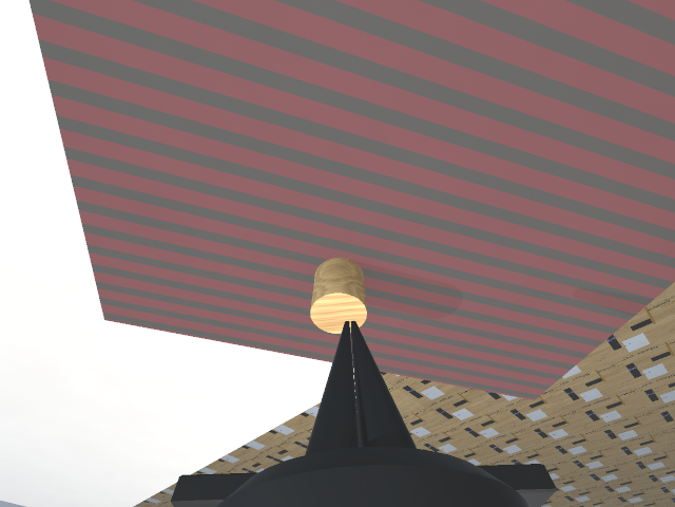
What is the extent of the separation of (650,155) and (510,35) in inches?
4.15

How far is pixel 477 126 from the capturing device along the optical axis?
0.494ft

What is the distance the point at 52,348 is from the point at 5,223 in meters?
0.128

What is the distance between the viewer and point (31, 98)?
0.147 m

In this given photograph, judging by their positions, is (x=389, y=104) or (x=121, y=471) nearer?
(x=389, y=104)

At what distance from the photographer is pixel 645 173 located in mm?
163

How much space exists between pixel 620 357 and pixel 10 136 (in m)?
2.126

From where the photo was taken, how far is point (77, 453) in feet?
1.217

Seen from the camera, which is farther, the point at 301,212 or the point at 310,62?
the point at 301,212

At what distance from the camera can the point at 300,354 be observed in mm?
255

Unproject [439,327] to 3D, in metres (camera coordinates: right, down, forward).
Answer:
(0.081, 0.059, 0.234)

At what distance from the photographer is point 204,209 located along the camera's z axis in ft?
0.588

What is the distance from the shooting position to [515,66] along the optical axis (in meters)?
0.136

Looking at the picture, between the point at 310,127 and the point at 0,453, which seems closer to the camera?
the point at 310,127

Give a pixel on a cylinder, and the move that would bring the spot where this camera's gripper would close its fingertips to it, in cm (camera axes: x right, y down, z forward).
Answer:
(338, 295), offset (-0.5, -0.7, 4.4)

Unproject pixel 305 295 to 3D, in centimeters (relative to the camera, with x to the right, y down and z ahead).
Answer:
(-2.4, 3.1, 21.7)

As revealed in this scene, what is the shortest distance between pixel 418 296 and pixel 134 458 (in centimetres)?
42.9

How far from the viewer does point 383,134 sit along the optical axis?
0.154 metres
